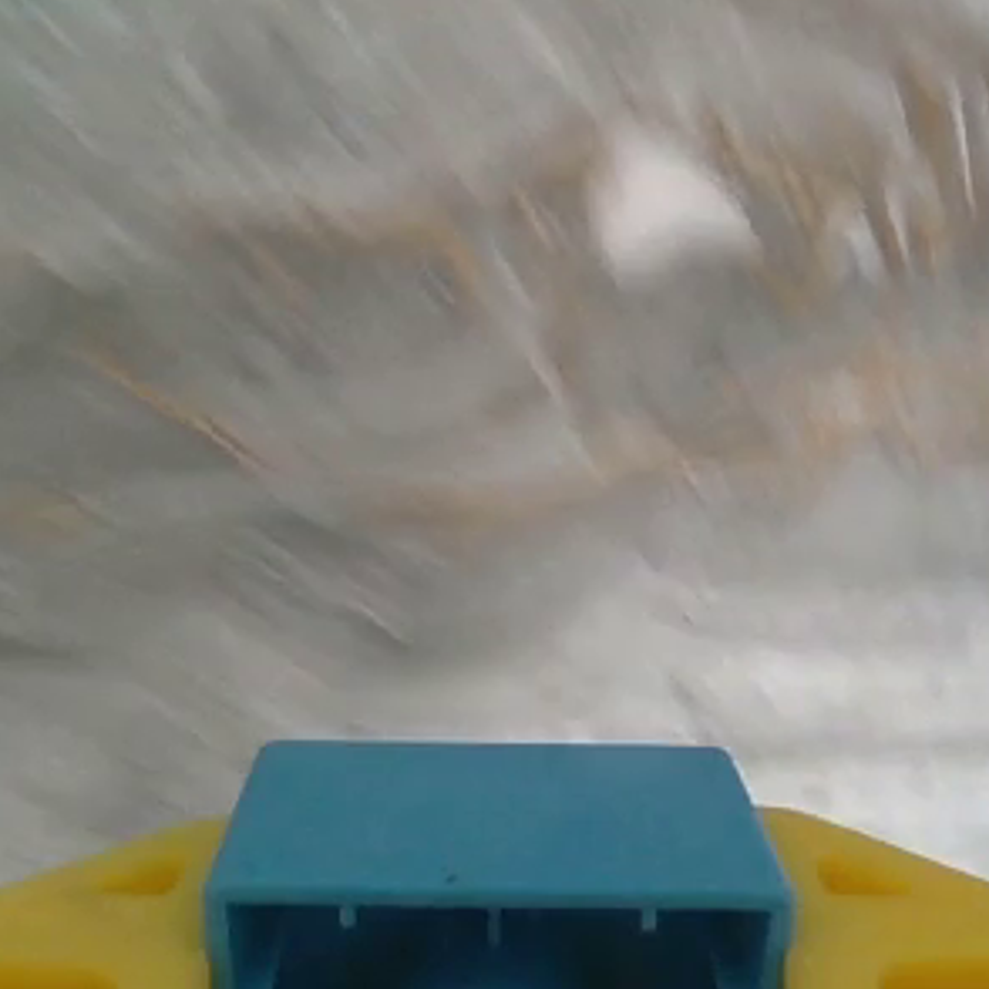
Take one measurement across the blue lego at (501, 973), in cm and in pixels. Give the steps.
Real size ≈ 3.1 cm
Edge pixels: (213, 973), (782, 973)
Size in the image = 782 - 213 = 569 px
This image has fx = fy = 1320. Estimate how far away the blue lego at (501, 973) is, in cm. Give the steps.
Depth = focal length × real size / size in the image = 1320 × 3.1 / 569 = 7.2 cm
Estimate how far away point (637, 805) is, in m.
0.082
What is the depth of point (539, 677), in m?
0.174
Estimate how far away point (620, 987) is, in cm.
7.9
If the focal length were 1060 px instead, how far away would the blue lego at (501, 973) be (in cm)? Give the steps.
Depth = focal length × real size / size in the image = 1060 × 3.1 / 569 = 5.8 cm
